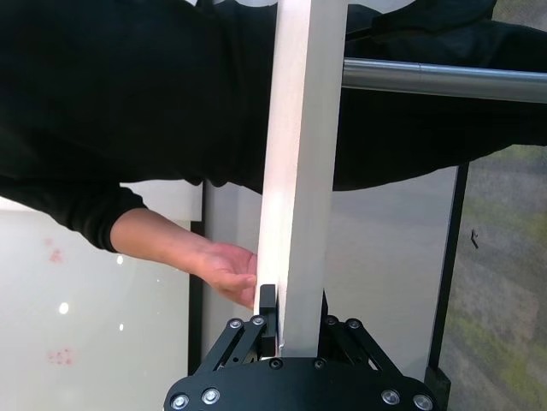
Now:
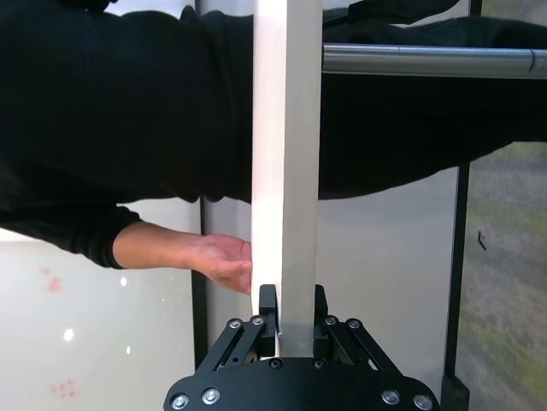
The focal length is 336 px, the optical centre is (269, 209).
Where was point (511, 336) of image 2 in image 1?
[494, 331]
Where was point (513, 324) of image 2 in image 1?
[497, 320]
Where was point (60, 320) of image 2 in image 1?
[59, 290]
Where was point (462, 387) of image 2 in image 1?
[444, 378]
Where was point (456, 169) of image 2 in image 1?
[456, 167]
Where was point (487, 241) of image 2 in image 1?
[480, 239]
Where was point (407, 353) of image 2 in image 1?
[394, 343]
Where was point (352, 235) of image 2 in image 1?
[349, 226]
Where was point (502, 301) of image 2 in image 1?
[489, 298]
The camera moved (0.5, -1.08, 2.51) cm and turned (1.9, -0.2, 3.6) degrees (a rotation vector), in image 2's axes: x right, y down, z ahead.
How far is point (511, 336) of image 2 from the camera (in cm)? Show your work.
Match in image 1: (494, 331)
Lens distortion: small
Corrected for the turn = (494, 331) rotated by (-1.9, 0.2, -3.6) degrees = (506, 329)
Shift in y = 329 − 336 = -7 px, too small to triangulate
Estimated depth ≈ 103.3 cm
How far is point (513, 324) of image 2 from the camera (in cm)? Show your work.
Match in image 1: (497, 320)
Lens distortion: small
Corrected for the turn = (497, 320) rotated by (-1.9, 0.2, -3.6) degrees = (508, 318)
Shift in y = 318 − 324 = -6 px, too small to triangulate
Estimated depth ≈ 102.5 cm
